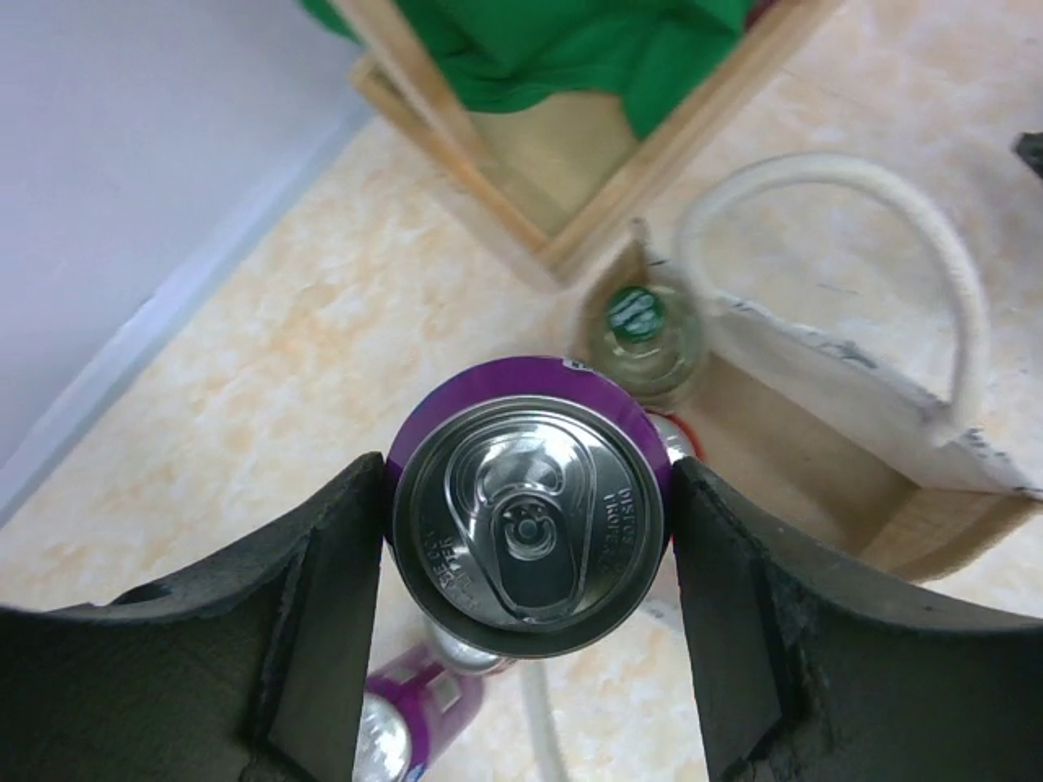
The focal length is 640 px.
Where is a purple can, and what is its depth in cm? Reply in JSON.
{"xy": [530, 468], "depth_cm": 12.6}
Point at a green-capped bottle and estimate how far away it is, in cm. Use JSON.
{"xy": [649, 338], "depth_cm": 28.7}
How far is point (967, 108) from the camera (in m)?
0.42
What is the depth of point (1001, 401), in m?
0.39
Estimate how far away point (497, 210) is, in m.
0.44
